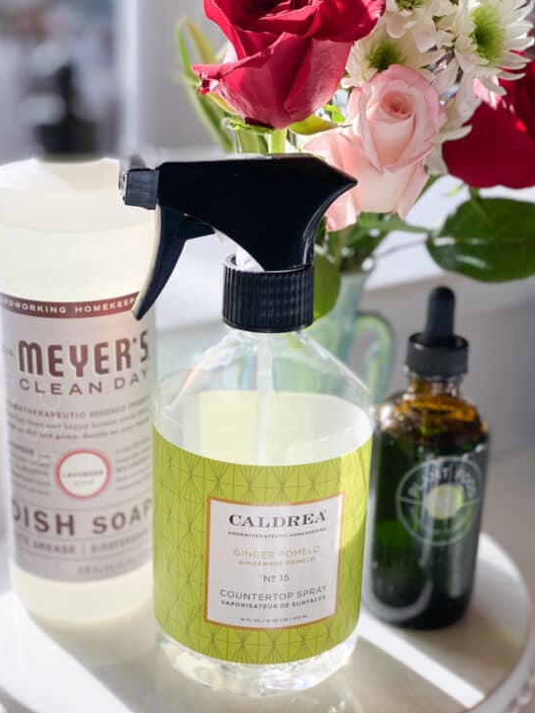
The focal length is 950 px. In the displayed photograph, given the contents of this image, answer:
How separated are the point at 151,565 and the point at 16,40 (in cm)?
415

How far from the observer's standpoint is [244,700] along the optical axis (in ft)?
1.53

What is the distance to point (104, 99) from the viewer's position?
138 inches

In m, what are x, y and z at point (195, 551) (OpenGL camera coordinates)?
(-0.03, -0.09, -0.45)

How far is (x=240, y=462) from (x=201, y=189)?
14cm

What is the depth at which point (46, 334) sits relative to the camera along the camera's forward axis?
1.53ft

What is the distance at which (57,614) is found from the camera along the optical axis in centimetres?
53

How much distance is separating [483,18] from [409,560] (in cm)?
28

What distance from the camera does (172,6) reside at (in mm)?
939

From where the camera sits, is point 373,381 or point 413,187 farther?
point 373,381

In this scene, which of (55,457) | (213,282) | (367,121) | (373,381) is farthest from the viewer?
(213,282)

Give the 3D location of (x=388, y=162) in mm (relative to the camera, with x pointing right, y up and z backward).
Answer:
(51, 82, -403)

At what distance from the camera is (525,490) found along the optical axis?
834 mm

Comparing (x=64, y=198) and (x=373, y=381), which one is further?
(x=373, y=381)

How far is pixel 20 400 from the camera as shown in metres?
0.49

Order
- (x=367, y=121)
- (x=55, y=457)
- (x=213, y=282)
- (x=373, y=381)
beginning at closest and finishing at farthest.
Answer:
(x=367, y=121) < (x=55, y=457) < (x=373, y=381) < (x=213, y=282)

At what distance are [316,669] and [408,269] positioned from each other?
42 centimetres

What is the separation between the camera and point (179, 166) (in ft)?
1.28

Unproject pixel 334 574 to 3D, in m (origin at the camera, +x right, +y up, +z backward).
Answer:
(0.03, -0.11, -0.46)

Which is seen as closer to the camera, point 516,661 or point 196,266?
point 516,661

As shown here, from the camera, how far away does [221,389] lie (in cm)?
49

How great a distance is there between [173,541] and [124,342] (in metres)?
0.10

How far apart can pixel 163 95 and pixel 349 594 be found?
66 centimetres
